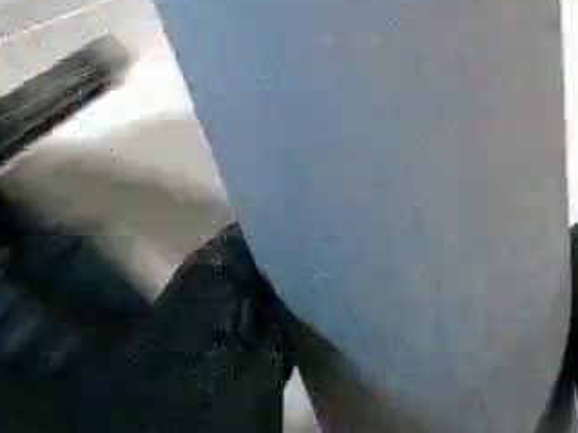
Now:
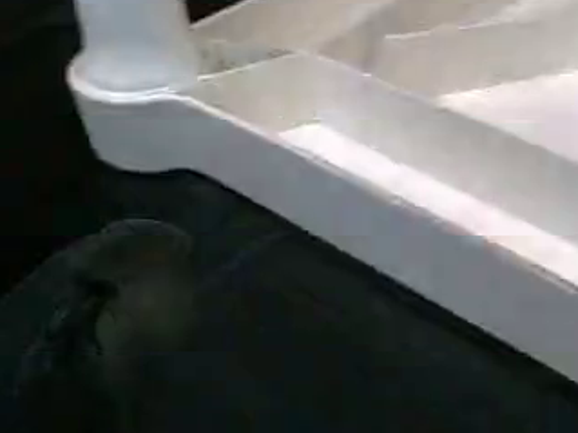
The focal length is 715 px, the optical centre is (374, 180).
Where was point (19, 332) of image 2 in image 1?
on the gripper
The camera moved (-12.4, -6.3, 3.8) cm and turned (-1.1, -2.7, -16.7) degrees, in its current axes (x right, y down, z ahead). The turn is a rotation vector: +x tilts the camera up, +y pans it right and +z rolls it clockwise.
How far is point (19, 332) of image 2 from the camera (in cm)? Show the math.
In image 1: it moves with the camera, so can't triangulate
Estimated depth ≈ 7.4 cm
